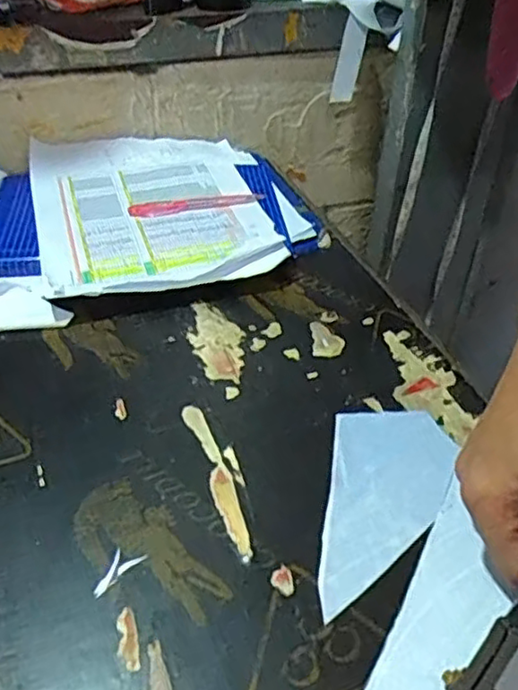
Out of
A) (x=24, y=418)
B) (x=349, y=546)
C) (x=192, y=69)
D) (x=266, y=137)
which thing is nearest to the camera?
(x=349, y=546)

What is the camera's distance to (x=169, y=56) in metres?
0.691

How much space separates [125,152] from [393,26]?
35.0 centimetres

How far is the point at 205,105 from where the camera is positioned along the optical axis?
74.6cm

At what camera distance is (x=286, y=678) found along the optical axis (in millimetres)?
326

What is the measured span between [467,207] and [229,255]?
450mm

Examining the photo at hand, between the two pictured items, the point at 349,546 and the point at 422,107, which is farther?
the point at 422,107

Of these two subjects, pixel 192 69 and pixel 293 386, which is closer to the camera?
pixel 293 386

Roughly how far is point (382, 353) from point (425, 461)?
0.366ft

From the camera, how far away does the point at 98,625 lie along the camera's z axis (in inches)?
13.40

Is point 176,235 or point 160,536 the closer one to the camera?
point 160,536

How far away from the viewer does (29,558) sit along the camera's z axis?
0.369 meters

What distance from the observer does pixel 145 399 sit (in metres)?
0.472

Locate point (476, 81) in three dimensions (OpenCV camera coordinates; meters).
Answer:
(0.253, -0.308, 0.755)

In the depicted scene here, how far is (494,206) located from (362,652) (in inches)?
28.04

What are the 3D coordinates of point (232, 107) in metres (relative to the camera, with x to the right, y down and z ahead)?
(-0.032, -0.283, 0.763)

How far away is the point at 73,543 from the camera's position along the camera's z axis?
37.7 cm

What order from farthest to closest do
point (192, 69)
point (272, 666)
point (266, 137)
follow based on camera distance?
point (266, 137) > point (192, 69) > point (272, 666)

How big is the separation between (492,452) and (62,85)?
57.0 centimetres

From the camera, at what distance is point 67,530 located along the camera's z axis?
1.258ft

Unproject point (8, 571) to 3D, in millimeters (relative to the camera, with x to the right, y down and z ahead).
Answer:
(-140, 126, 363)

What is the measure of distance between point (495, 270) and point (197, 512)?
719 millimetres

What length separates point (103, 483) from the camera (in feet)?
1.347
